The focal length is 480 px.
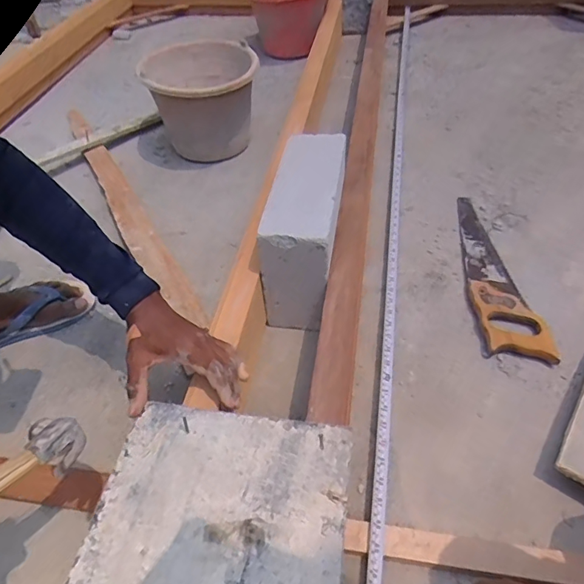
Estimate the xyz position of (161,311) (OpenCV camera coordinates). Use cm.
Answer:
(-16.1, 2.4, 59.2)

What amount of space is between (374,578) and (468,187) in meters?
0.814

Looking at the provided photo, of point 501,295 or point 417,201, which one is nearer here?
point 501,295

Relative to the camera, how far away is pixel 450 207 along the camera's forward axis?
1.013 m

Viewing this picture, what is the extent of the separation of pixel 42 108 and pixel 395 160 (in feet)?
3.432

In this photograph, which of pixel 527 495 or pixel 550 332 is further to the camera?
pixel 550 332

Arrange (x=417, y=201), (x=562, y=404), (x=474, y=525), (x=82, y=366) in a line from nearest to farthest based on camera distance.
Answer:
(x=474, y=525)
(x=562, y=404)
(x=82, y=366)
(x=417, y=201)

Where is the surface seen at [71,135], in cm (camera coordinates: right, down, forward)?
(-59.6, -42.5, 130.2)

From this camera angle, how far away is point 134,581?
1.397 ft

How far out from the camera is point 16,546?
58.0 cm

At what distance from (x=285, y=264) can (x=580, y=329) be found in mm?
478

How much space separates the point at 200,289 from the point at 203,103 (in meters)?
0.445

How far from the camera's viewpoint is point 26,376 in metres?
0.759

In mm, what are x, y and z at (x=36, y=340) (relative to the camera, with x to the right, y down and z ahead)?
(-425, 81, 800)

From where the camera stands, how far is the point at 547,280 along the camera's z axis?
2.730ft

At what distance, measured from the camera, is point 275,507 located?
46.4 cm

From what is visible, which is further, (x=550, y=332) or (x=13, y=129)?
(x=13, y=129)

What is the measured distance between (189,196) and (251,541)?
2.611ft

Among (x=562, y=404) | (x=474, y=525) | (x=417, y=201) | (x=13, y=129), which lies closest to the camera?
(x=474, y=525)

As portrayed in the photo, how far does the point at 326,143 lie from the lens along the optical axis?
2.622 feet

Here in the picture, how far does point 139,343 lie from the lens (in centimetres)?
56.5

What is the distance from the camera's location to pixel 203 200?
106.2 cm

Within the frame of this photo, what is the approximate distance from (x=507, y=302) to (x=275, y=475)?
507mm
